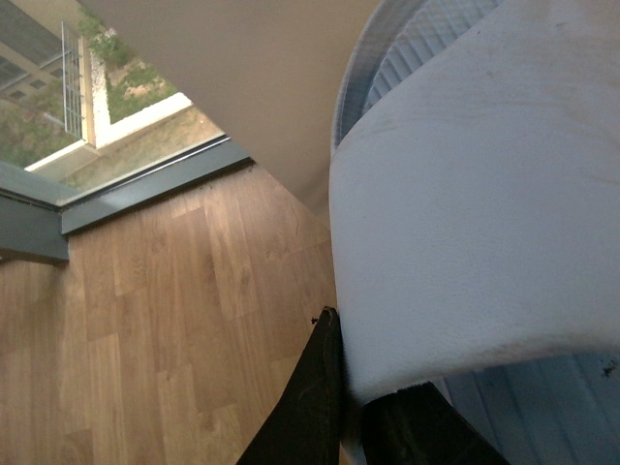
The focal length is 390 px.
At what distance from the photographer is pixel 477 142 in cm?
7.6

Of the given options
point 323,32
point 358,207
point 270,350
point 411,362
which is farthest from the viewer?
point 270,350

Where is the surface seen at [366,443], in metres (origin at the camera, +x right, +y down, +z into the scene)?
(0.011, 0.040, 0.074)

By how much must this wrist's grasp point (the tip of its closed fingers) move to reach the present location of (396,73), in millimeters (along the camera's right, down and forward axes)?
(28, -91, 62)

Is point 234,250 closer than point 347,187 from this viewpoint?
No

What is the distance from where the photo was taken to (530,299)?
6.0 cm

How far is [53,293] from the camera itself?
116.4 cm

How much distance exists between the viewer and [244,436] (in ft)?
2.865

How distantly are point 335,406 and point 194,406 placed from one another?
988 millimetres

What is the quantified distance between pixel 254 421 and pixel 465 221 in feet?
3.028

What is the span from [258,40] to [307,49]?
44 mm

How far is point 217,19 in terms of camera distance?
274mm

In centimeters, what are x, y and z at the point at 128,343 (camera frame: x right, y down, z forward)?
(-48.9, 28.6, 103.9)

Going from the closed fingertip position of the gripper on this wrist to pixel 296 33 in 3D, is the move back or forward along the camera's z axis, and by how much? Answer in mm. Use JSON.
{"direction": "forward", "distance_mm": 200}

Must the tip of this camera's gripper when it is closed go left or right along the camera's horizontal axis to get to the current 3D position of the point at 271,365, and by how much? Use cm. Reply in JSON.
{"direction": "left", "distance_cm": 9.6}

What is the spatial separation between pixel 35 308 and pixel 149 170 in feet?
1.859

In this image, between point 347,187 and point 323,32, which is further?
point 323,32

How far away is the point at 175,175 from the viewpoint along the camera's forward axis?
43.04 inches

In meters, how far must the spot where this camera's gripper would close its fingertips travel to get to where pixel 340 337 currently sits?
0.020

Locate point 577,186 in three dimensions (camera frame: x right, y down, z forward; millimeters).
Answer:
(46, -9, 66)

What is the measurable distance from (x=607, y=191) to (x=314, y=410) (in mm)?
62

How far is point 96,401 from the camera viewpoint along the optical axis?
3.372 ft

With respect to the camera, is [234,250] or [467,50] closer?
[467,50]

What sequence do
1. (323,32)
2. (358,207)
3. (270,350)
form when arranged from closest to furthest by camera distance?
(358,207) → (323,32) → (270,350)

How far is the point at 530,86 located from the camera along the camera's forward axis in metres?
0.078

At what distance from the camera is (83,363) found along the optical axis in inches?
42.11
